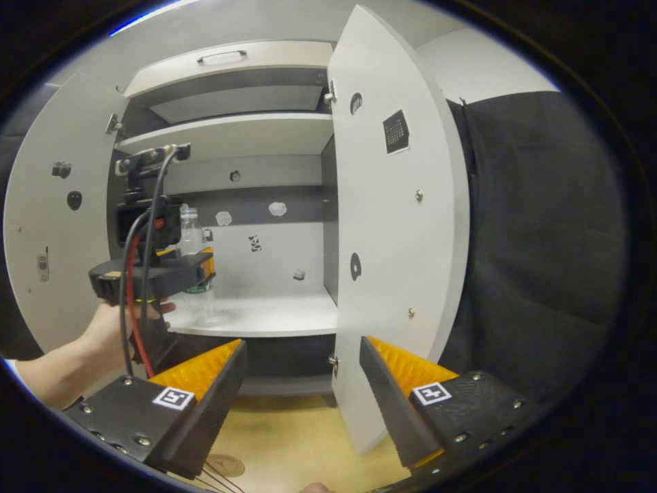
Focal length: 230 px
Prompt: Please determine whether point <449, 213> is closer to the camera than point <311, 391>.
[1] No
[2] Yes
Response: 2

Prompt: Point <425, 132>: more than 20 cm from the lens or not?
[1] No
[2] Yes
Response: 1

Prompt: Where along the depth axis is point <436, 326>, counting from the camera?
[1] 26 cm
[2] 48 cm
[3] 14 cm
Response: 3

